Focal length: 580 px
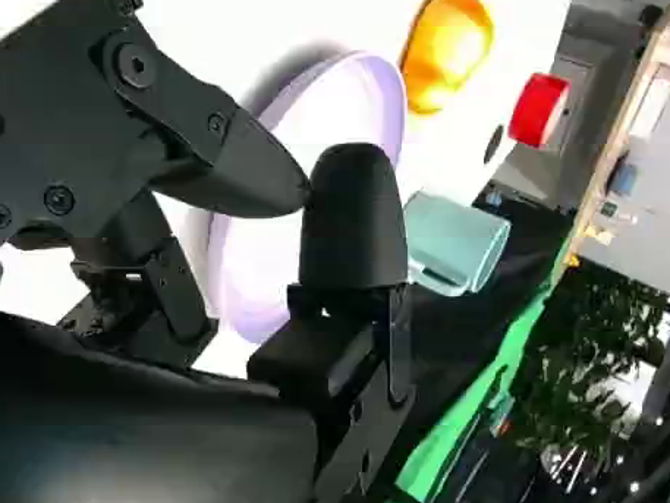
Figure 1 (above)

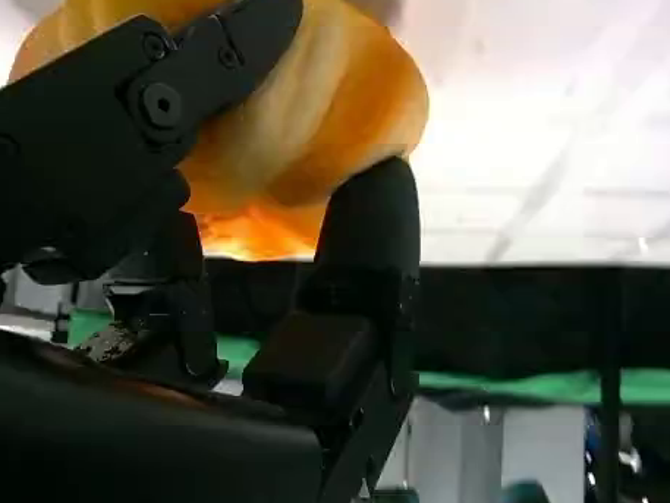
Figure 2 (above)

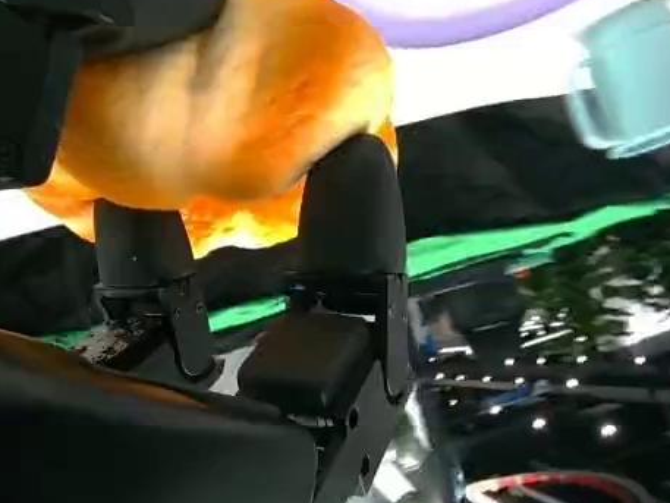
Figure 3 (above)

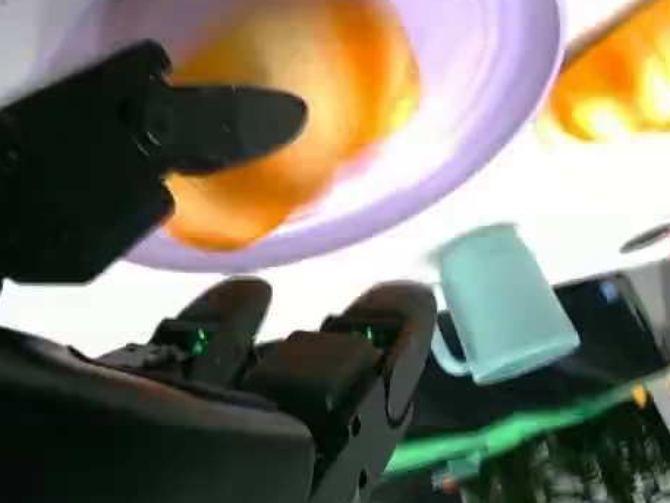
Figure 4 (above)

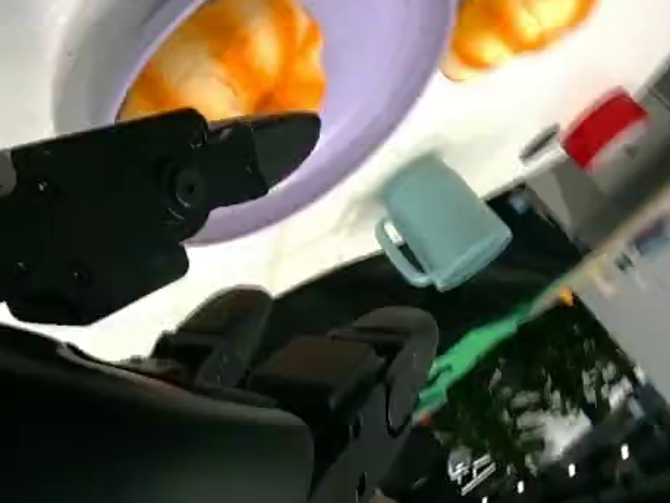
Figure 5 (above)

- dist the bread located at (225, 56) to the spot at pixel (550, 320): 4159 millimeters
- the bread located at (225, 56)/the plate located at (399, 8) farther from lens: the plate
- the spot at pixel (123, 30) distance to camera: 220 millimeters
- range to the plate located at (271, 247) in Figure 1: 361 millimeters
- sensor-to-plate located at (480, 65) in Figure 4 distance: 238 millimeters
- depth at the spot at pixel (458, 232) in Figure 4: 403 millimeters
